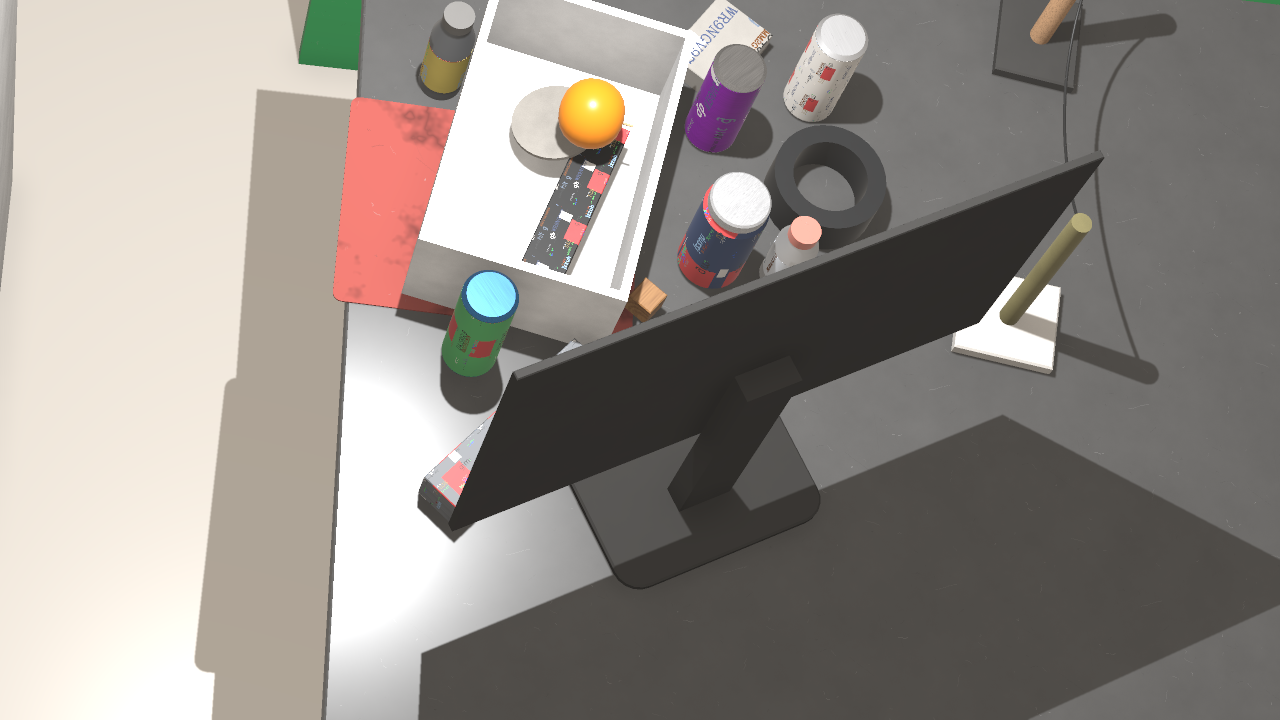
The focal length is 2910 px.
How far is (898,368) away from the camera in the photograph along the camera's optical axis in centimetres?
285.1

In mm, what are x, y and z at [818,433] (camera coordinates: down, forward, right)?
(71, 2805, 172)

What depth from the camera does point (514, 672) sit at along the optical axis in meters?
2.645

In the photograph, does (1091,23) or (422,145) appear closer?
(422,145)

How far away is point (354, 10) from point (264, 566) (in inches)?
27.34

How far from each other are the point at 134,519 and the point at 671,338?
1.274 m

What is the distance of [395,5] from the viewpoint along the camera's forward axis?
2896mm

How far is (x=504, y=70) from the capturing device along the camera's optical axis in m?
2.887

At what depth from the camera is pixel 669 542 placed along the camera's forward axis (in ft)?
8.912

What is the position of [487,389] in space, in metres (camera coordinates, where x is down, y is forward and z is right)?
(0.028, 2.751, -0.144)

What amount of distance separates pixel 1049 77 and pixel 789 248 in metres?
0.401

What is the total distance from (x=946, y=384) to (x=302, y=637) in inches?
36.62

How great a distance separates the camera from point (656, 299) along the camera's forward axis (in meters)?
2.793

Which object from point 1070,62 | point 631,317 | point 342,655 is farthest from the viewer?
point 1070,62

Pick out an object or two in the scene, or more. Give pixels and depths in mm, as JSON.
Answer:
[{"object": "coaster", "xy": [542, 125], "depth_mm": 2835}, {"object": "can", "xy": [825, 67], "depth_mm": 2841}]

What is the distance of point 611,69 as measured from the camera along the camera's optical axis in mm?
2888

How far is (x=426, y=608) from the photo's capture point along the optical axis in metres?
2.652

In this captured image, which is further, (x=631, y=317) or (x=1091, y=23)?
(x=1091, y=23)
